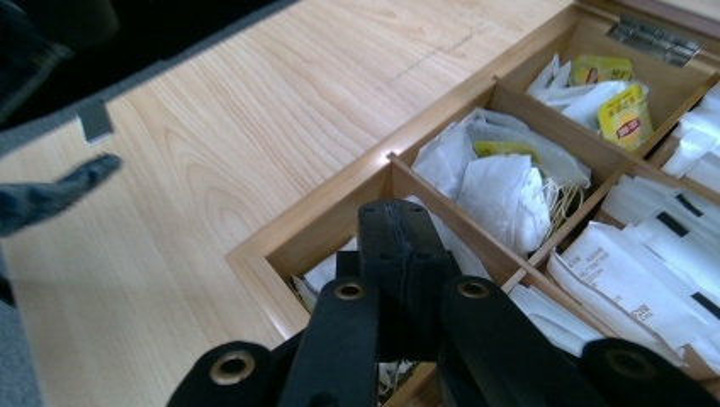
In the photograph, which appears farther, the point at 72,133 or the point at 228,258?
the point at 72,133

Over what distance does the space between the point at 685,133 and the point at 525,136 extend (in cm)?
7.2

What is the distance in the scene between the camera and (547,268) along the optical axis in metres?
0.14

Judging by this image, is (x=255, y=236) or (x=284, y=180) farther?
(x=284, y=180)

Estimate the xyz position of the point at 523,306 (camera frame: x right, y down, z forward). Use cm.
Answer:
(5.5, 3.4, 12.3)

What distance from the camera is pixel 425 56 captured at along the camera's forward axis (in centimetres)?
30.4

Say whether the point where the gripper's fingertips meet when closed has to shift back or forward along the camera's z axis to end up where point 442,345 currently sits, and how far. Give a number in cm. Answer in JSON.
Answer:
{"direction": "back", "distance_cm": 3.5}

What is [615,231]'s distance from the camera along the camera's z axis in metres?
0.14

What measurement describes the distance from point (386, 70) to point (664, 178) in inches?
8.27

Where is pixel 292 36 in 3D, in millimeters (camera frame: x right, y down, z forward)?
(-60, -152, 335)

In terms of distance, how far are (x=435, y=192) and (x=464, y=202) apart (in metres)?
0.03

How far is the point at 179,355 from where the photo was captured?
0.20m

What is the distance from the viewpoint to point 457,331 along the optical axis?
0.07 m

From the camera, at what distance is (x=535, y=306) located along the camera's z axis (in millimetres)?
122

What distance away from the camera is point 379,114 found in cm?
27.5

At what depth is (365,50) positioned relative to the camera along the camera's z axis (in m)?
0.32

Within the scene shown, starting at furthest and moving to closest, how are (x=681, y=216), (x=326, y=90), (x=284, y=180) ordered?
(x=326, y=90), (x=284, y=180), (x=681, y=216)

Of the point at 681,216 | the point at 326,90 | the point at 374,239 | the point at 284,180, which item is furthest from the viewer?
the point at 326,90

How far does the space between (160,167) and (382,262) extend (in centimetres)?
24.3

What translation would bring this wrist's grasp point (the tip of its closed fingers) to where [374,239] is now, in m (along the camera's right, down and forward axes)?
(-0.005, 0.002, -0.022)

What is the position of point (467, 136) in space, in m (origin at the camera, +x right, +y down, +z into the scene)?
(0.053, -0.033, 0.180)

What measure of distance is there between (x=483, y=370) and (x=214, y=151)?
25.7 centimetres

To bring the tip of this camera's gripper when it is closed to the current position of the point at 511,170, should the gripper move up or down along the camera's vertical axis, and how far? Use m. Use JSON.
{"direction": "up", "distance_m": 0.020}

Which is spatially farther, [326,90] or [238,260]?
[326,90]

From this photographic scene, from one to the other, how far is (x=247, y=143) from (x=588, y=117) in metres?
0.22

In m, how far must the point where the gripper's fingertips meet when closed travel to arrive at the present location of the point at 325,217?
0.04

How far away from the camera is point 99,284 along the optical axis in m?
0.22
